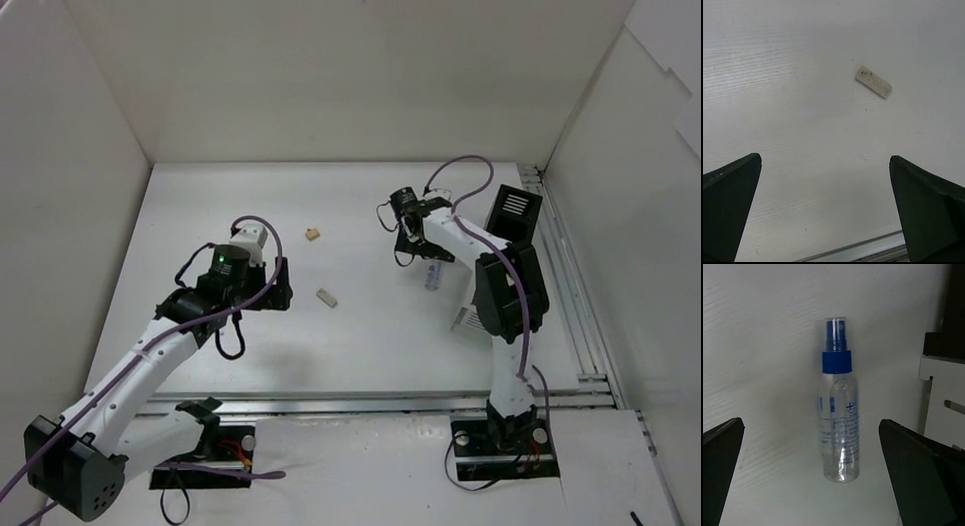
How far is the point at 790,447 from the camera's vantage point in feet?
0.66

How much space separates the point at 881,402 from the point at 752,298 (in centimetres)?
14.0

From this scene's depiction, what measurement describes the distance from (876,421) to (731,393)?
13.1 centimetres

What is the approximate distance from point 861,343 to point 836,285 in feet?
0.16

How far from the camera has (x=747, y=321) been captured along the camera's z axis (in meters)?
0.17

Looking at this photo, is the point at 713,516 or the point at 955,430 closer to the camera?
the point at 713,516

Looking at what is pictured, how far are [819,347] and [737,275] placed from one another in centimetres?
8.0

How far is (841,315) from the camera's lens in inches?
7.32

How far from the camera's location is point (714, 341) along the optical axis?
0.530 feet

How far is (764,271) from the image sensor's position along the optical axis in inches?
6.33

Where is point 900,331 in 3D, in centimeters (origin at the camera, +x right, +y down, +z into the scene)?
(5.7, -5.5, 20.5)

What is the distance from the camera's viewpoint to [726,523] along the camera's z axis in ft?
0.66

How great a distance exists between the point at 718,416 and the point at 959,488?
0.543ft

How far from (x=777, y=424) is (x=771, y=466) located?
0.04 meters

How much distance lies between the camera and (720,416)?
0.578ft

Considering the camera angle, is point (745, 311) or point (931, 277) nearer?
point (745, 311)

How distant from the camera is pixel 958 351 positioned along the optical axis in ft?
0.58

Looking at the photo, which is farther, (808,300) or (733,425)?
(808,300)

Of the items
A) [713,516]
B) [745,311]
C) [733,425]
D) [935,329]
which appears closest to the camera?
[713,516]

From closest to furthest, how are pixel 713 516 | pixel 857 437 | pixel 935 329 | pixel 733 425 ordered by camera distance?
pixel 713 516
pixel 733 425
pixel 857 437
pixel 935 329

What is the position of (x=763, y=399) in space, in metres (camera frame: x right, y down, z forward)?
(-0.058, 0.004, 0.183)

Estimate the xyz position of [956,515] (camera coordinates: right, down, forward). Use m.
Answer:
(0.037, 0.036, 0.074)

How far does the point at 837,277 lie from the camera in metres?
0.18
